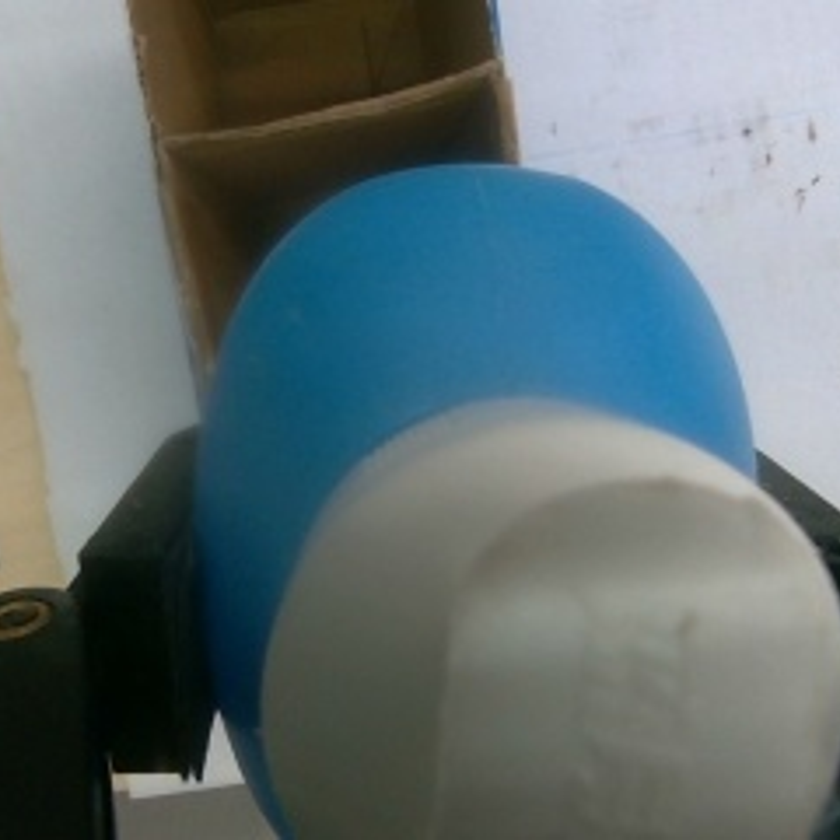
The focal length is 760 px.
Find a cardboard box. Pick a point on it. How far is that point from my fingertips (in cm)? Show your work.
Where the fingertips would meet: pixel (439, 471), depth ≈ 11.4 cm
Cardboard box: pixel (285, 127), depth ≈ 20.8 cm
Ahead = object depth - fingertip depth = 20.8 - 11.4 = 9.4 cm
Right of the fingertips ≈ -3.4 cm
Down from the fingertips ≈ -8.8 cm
Total distance = sqrt(ahead^2 + right^2 + down^2) = sqrt(9.4^2 + (-3.4)^2 + (-8.8)^2) = 13.3 cm
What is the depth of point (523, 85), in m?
0.36
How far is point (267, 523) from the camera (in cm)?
7.6
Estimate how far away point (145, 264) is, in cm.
37.9
